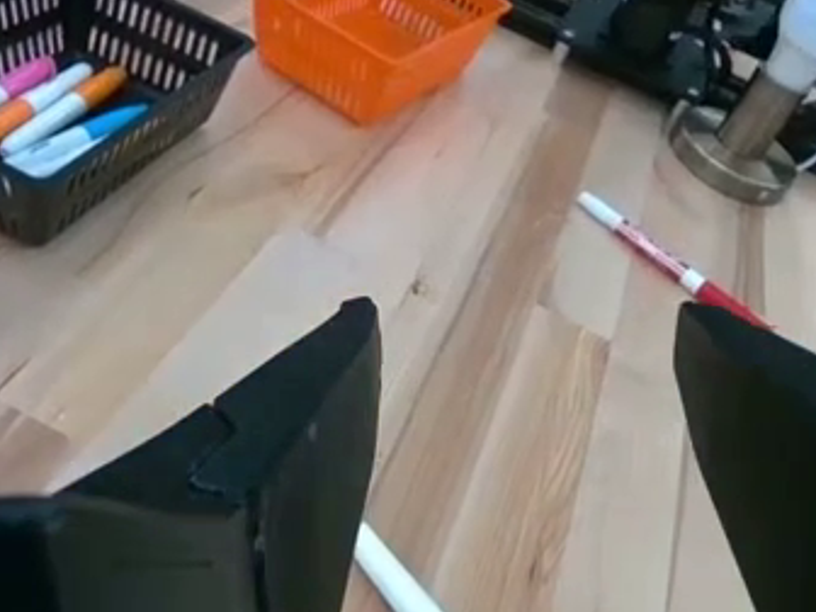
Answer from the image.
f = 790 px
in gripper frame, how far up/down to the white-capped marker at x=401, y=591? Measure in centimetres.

Move the gripper 15.7 cm down.

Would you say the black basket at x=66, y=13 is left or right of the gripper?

Left, that's it.

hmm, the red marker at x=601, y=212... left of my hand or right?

Right, judging by the image.

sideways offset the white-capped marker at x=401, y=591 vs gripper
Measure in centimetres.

Approximately 3.2 cm left.

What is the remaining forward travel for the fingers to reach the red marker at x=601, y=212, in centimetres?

Around 35.6 cm to go.

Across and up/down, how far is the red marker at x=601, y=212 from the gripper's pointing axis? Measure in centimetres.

It's 7.2 cm right and 11.2 cm down in the gripper's frame.

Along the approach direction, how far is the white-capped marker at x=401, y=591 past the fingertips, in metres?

Around 0.108 m forward.

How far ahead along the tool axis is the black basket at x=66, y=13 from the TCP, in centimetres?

32.7 cm forward.

